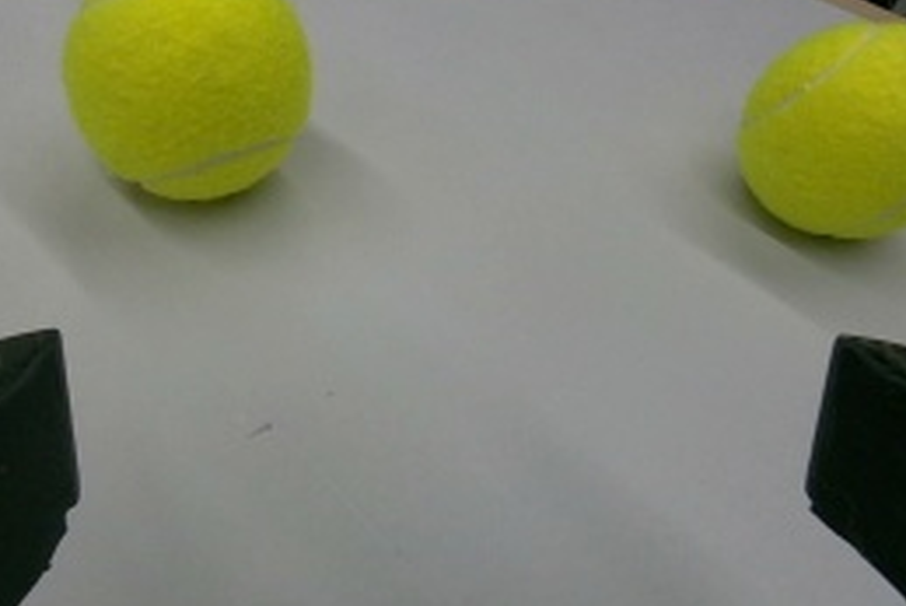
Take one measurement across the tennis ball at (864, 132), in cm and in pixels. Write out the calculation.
Physical span ~ 6.2 cm
Edges: (864, 22), (864, 236)
Span in pixels = 236 - 22 = 214 px
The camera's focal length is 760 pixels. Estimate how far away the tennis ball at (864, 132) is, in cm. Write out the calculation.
Distance from the camera = focal length * physical span / span in pixels = 760 * 6.2 / 214 = 22.0 cm
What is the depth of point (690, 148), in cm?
28.2
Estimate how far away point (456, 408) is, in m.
0.190
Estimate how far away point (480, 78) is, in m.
0.295
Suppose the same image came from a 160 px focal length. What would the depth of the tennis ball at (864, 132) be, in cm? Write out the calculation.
Distance from the camera = focal length * physical span / span in pixels = 160 * 6.2 / 214 = 4.6 cm
